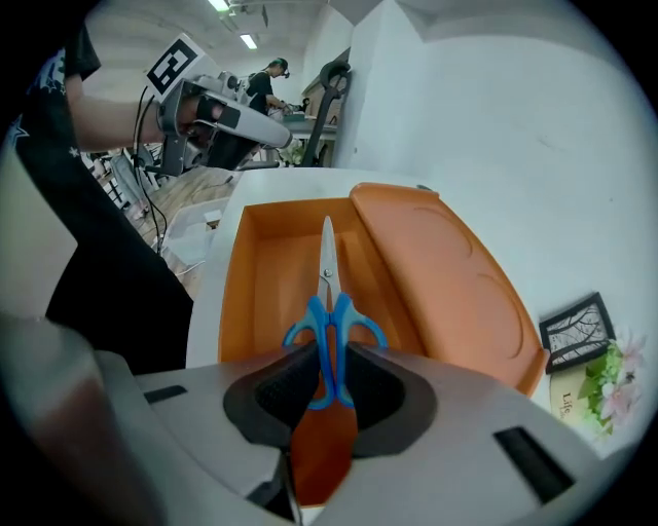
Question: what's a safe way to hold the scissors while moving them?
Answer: grip the handles, keep blades closed

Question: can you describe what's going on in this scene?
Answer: a gripper is holding a pair of scissors over an open box on a white table, with the lid leaning beside it. a person in dark clothes stands on the left near another handheld gripper device with a black and white marker on it. someone else is working in the background of the room.

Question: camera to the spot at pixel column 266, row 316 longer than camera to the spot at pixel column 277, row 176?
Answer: no

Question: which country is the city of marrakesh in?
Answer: marrakesh is in morocco.

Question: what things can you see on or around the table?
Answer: there are scissors, an orange box with its lid, a dark picture frame, pink flowers with green leaves, and a gripper device with a marker.

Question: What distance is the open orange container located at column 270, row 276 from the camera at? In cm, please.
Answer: ~18.6 cm

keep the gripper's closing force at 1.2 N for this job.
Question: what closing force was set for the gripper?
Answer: 1.2 N

